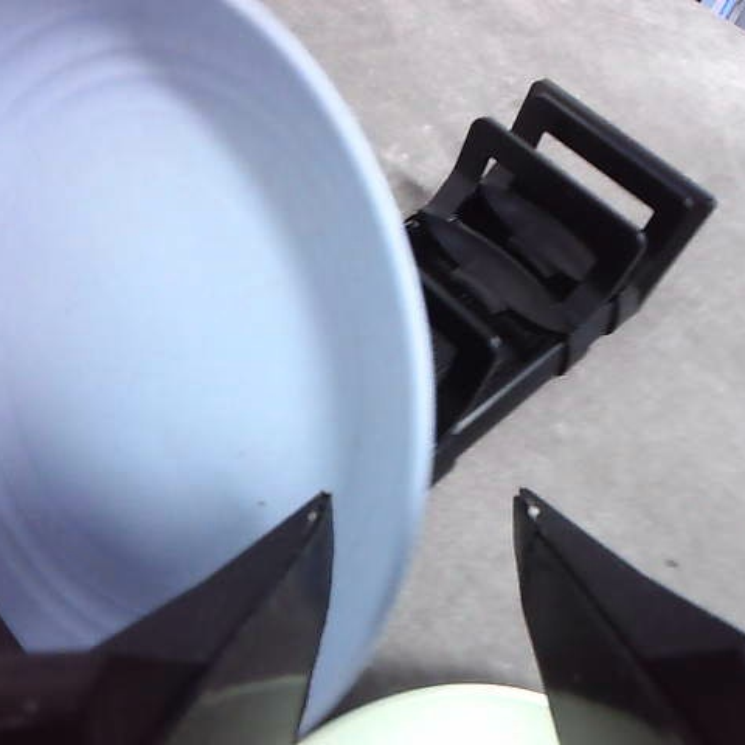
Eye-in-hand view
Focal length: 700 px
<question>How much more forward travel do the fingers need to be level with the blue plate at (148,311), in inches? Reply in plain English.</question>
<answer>Depth-wise, along the approach, the blue plate at (148,311) lies in front of the fingers by 2.8 inches.</answer>
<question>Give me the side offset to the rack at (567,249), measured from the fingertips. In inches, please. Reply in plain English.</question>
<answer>Laterally, the rack at (567,249) lies away from the gripper tips by 2.9 inches right.</answer>
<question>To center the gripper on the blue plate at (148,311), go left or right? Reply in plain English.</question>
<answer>To line up with the blue plate at (148,311), the gripper must shift left.</answer>
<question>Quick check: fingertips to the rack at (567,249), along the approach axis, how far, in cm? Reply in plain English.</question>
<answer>Looking down the gripper's axis, the fingertips are behind the rack at (567,249) by 25.3 centimeters.</answer>
